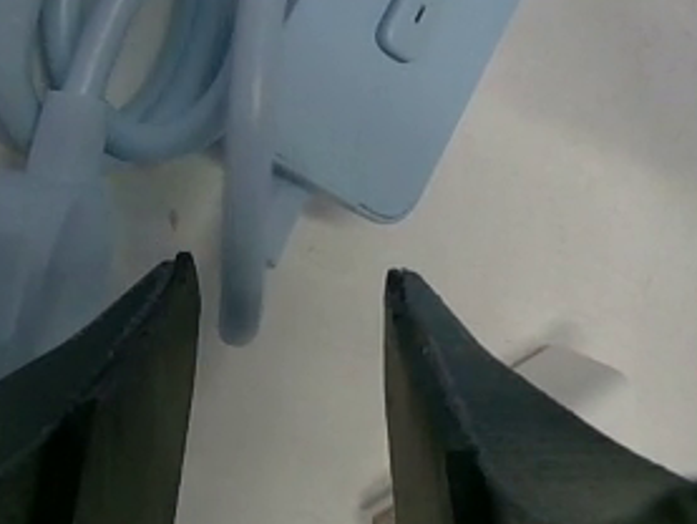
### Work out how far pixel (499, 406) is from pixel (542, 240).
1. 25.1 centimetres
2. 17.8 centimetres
2. 17.8 centimetres

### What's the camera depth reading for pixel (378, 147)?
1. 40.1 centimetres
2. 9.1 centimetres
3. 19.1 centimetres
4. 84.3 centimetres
3. 19.1 centimetres

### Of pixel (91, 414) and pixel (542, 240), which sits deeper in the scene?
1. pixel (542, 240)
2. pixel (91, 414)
1. pixel (542, 240)

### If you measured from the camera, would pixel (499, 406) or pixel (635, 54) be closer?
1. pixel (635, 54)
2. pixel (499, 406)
2. pixel (499, 406)

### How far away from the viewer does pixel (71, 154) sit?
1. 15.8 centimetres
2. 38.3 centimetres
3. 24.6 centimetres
1. 15.8 centimetres

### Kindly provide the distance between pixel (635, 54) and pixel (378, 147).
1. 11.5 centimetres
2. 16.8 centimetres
1. 11.5 centimetres

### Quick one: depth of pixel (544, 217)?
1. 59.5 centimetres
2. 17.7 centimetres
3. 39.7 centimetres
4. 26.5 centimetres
4. 26.5 centimetres

